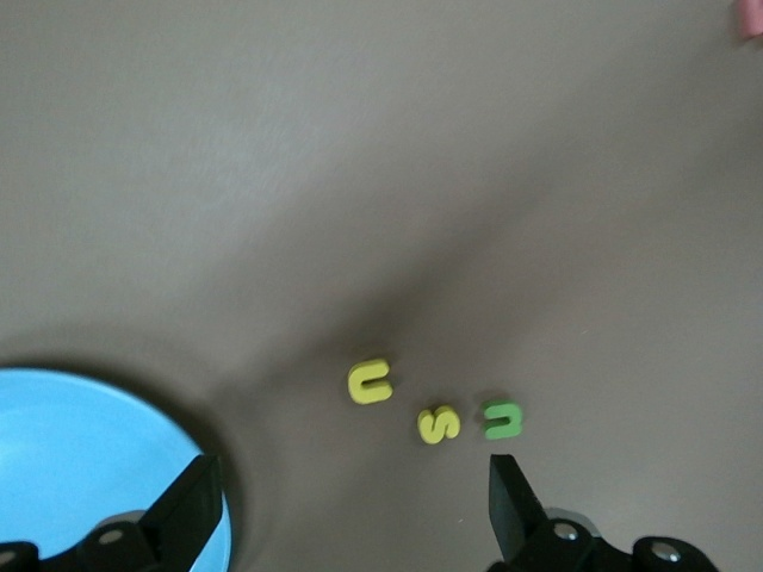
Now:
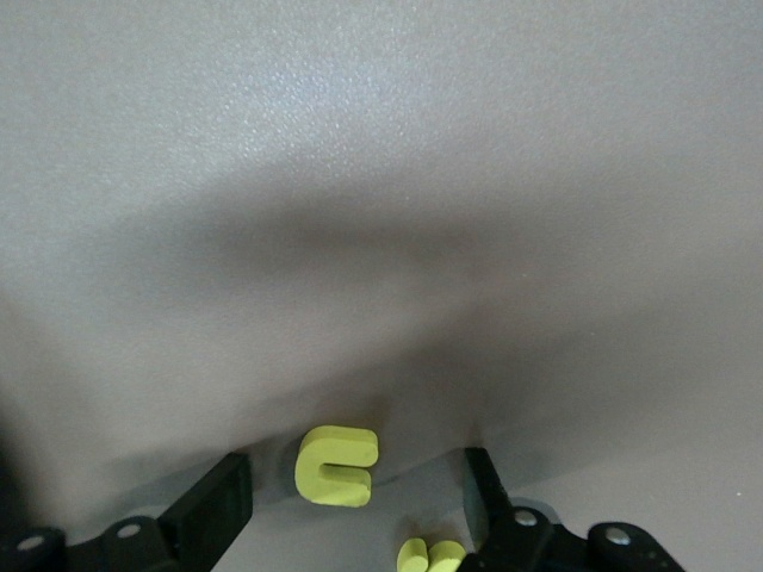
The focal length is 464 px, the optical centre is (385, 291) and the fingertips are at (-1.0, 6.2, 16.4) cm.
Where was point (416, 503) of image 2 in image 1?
[426, 387]
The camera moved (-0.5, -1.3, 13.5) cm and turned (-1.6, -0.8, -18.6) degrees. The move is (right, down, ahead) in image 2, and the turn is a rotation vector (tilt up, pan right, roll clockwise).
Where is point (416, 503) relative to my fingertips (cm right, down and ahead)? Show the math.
Match in image 1: (426, 387)
Lens distortion: small
With the camera's turn undone = (426, 387) rotated by (1.6, 0.8, 18.6) degrees = (402, 383)
Shift in y = 383 − 503 = -120 px
Pixels from centre = 383 − 291 = 92 px
Depth = (focal length × move down − pixels from centre × move ahead) ÷ shift = (464 × (-1.3) − 92 × 13.5) ÷ (-120) = (-603.2 − 1242) ÷ (-120) = -1845.2 ÷ (-120) = 15.4 cm
Right of the camera = (x − centre x) × depth ÷ focal length = (416 − 385) × 15.4 ÷ 464 = 1.0 cm
Down from the camera = (y − centre y) × depth ÷ focal length = (503 − 291) × 15.4 ÷ 464 = 7.0 cm
Offset = (right, down, depth) − fingertips = (1.0, 7.0, 15.4) − (-1.0, 6.2, 16.4) = (2.0, 0.8, -1.0) cm
If I closed now, would that point be between the fingertips? maybe
